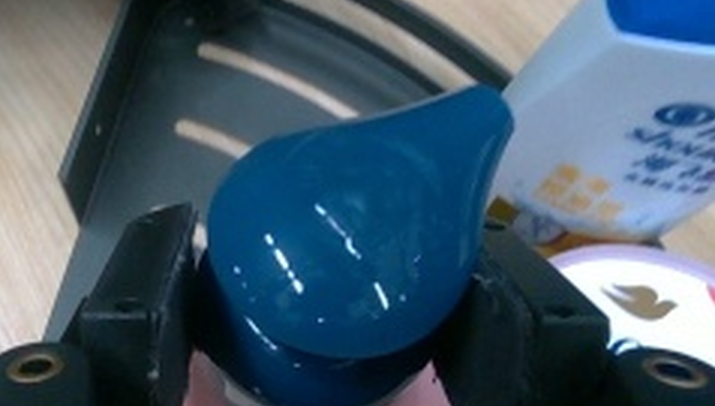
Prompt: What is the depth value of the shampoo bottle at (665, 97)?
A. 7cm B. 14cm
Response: B

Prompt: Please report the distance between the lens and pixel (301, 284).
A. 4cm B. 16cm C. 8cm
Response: C

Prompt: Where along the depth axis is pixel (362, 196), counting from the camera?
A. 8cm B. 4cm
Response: A

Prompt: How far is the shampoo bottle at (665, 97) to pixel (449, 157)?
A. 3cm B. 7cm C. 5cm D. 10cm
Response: B

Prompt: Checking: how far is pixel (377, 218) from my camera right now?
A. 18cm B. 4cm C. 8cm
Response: C

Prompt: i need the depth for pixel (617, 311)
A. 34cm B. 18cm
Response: B

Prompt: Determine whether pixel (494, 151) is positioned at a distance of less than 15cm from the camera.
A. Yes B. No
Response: A

